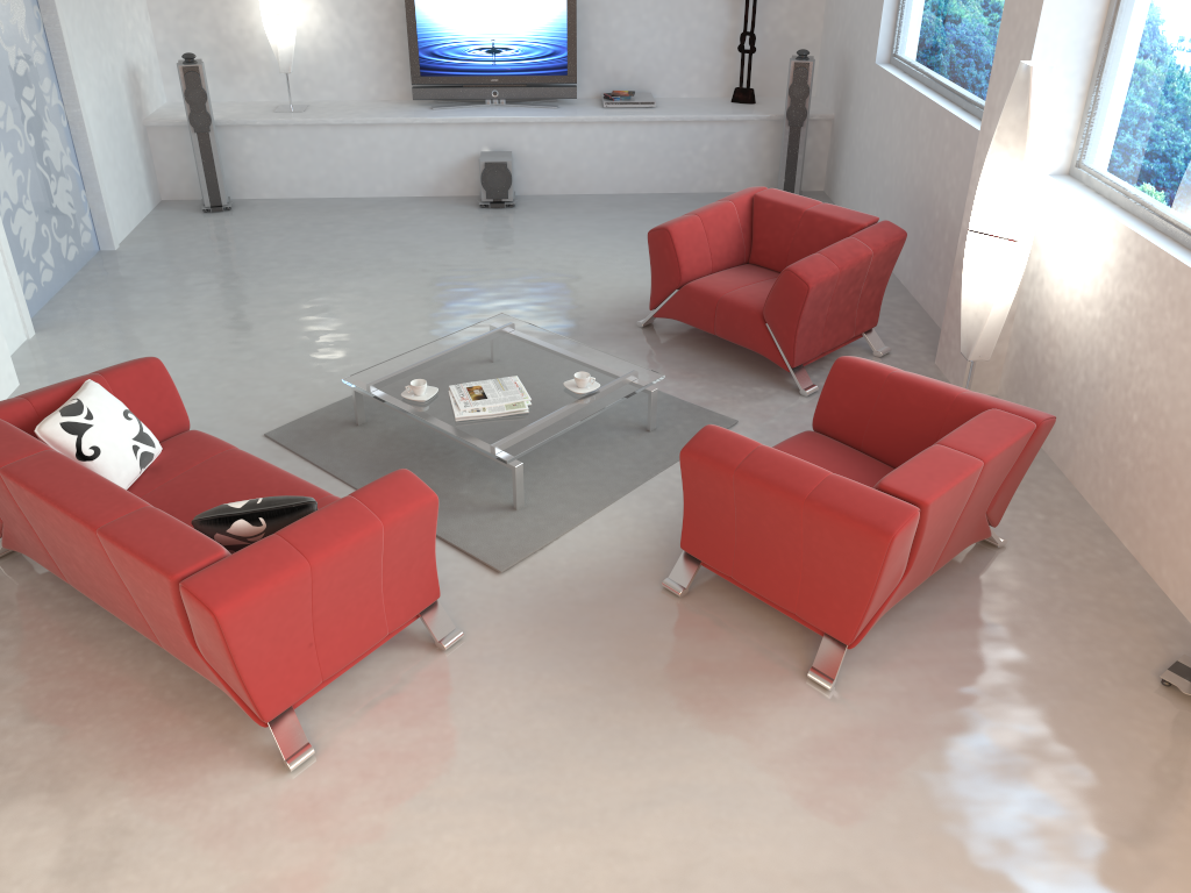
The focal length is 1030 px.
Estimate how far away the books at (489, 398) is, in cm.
487.4
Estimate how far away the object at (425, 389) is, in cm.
490.4
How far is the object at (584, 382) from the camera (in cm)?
498.0
